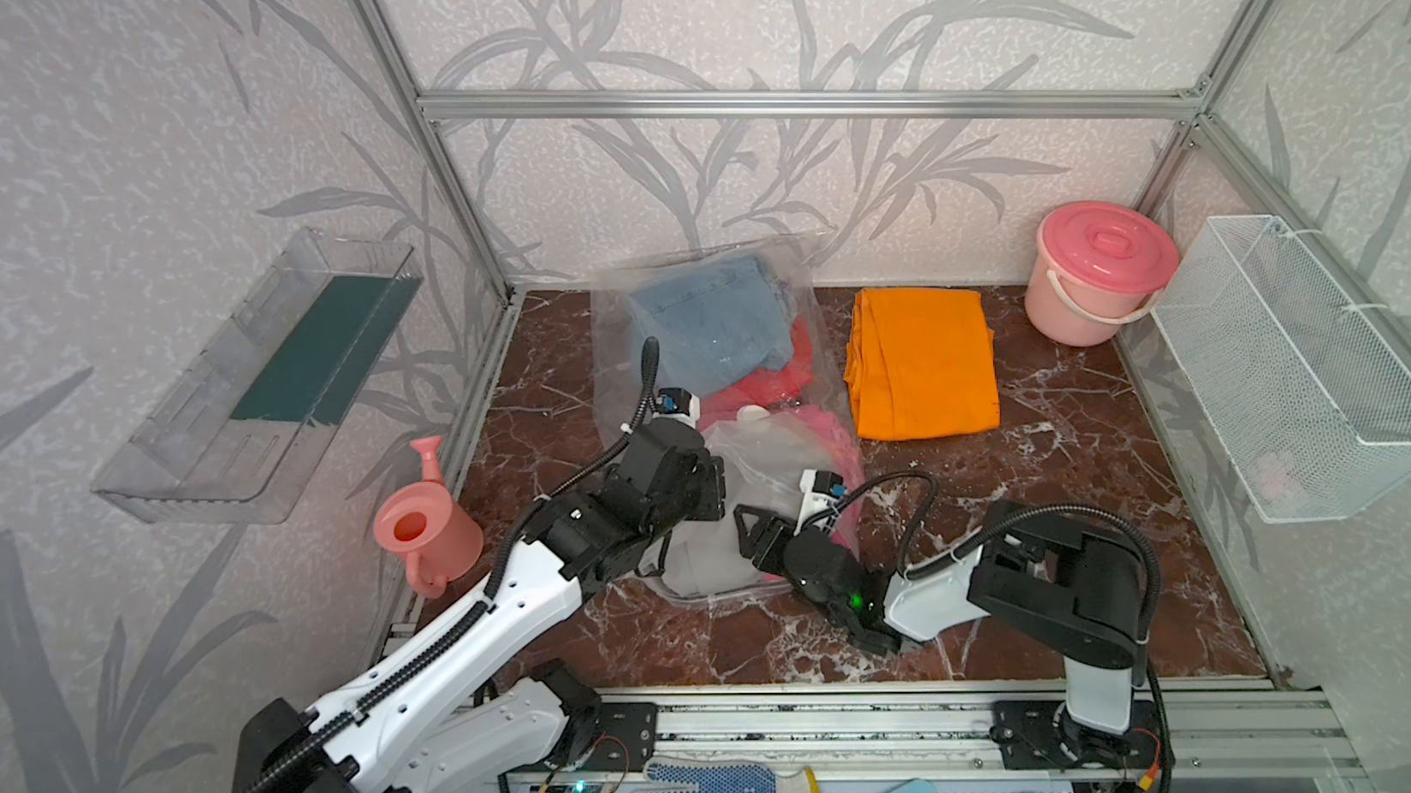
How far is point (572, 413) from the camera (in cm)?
105.3
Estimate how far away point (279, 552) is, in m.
0.726
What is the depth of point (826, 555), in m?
0.678
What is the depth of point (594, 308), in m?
1.178
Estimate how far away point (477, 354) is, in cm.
119.3
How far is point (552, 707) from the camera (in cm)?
62.8
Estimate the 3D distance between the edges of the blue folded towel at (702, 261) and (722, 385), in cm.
24.3
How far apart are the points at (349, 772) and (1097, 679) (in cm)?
58.0
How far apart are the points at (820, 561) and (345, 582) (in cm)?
64.3
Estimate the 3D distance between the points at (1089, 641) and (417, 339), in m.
0.992
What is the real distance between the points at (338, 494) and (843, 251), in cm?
88.8
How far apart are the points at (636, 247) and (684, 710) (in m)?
0.780
